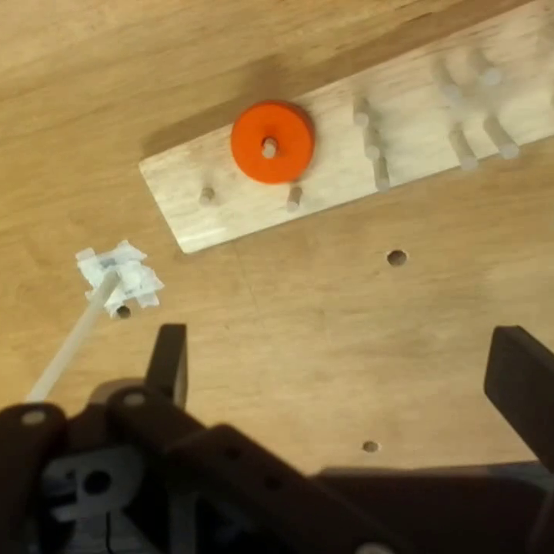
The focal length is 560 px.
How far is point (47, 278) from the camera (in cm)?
33.9
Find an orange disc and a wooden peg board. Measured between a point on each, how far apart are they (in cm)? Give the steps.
Orange disc: pixel (291, 142), depth ≈ 24.4 cm
Wooden peg board: pixel (336, 146), depth ≈ 25.7 cm
Gap across the image ≈ 2.2 cm
Depth gap = 25.7 - 24.4 = 1.3 cm
Straight-line distance = √(gap across the image² + depth gap²) = √(2.2² + 1.3²) = 2.6 cm
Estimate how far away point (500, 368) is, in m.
0.153
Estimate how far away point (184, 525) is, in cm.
9.7
